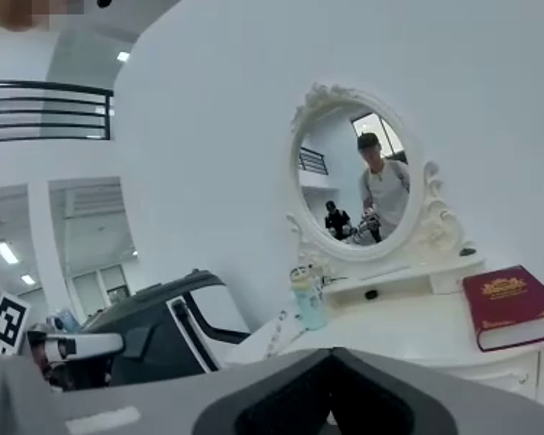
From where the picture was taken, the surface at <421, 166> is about 59.8 centimeters away.
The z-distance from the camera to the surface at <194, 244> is 139.6 centimeters.
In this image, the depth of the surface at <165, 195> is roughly 156.4 centimeters.
